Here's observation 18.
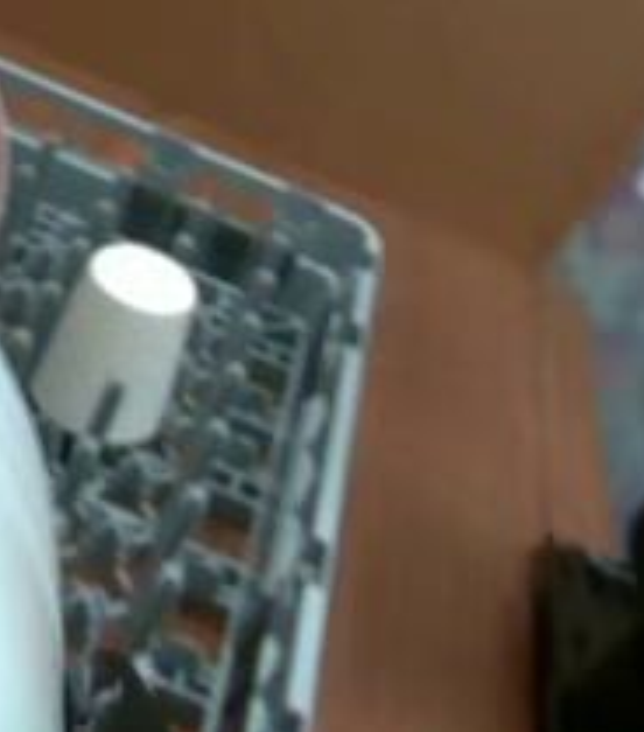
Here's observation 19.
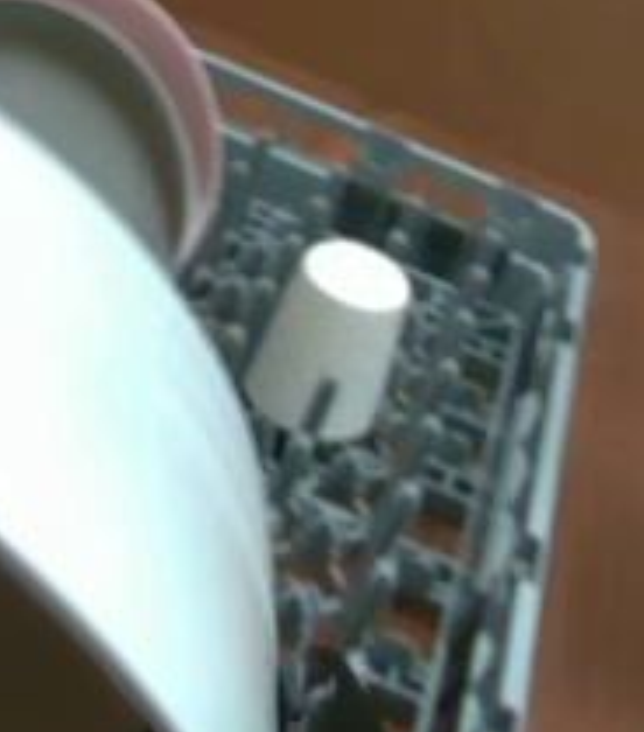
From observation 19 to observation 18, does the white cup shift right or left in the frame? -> Left.
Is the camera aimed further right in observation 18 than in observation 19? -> Yes.
